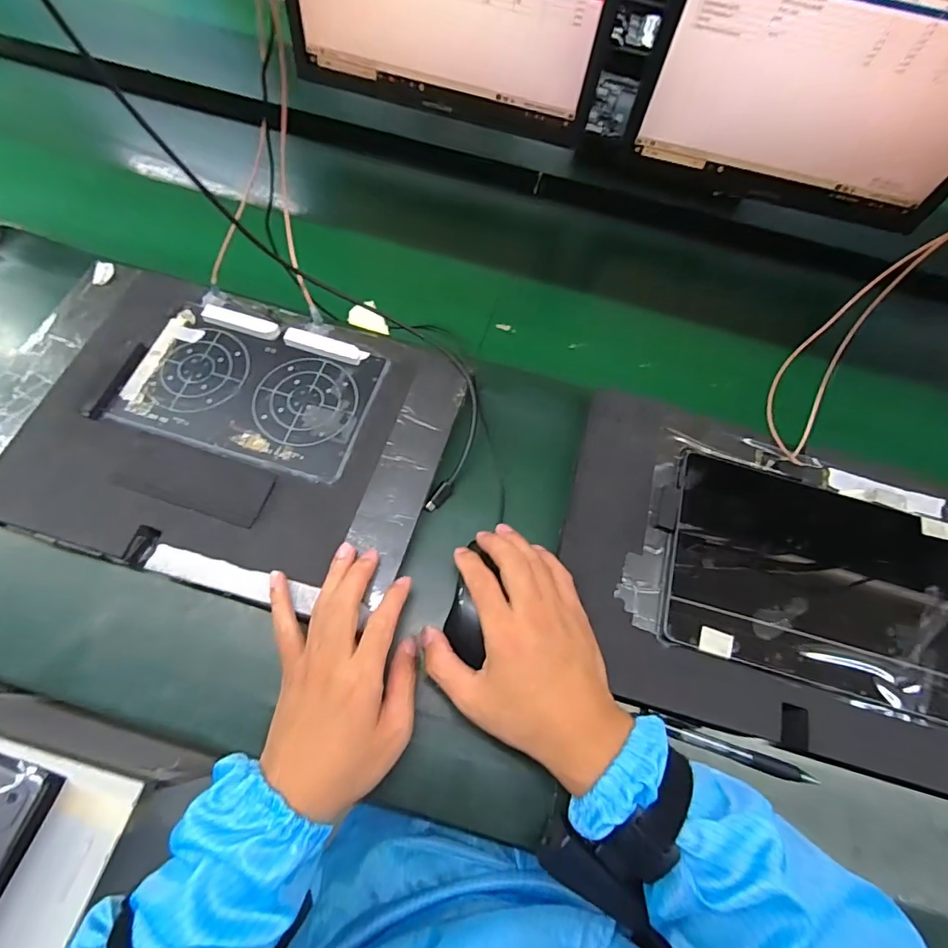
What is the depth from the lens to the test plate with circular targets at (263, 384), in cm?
43.5
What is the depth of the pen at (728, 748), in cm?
37.6
